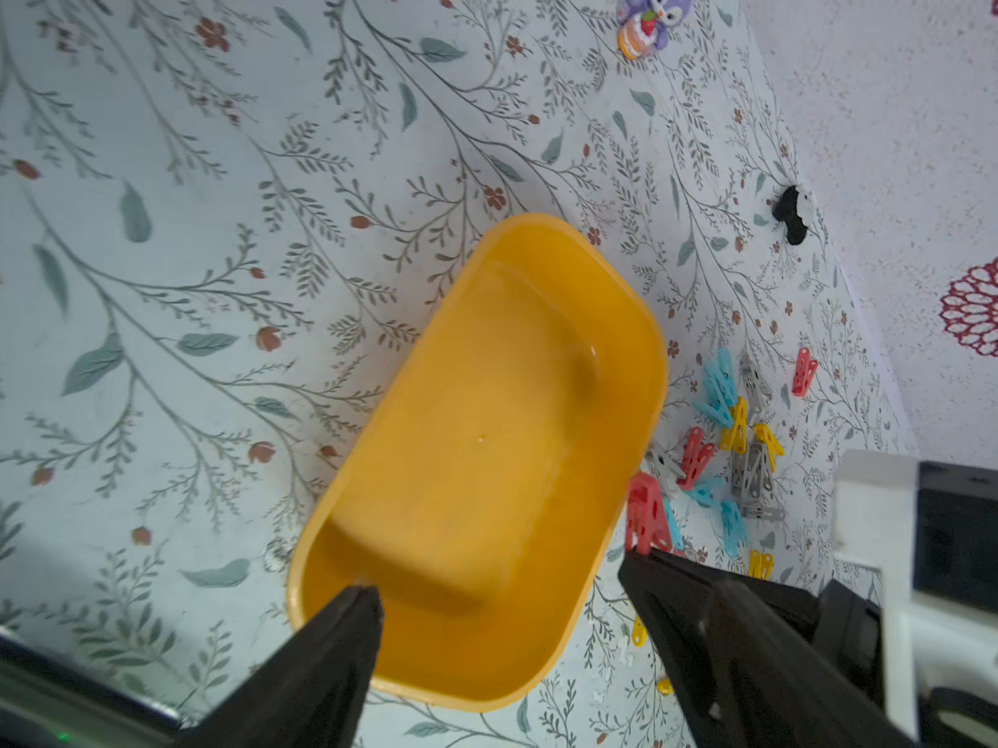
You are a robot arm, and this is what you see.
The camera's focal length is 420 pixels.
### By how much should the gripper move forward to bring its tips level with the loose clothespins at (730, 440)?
About 29.4 centimeters.

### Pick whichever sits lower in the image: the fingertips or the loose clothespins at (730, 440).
In the image, the fingertips appear lower than the loose clothespins at (730, 440).

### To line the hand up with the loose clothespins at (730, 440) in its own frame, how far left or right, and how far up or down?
The gripper should go 18.4 centimeters to the right and 16.8 centimeters down.

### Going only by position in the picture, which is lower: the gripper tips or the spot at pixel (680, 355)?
The gripper tips are lower in the picture.

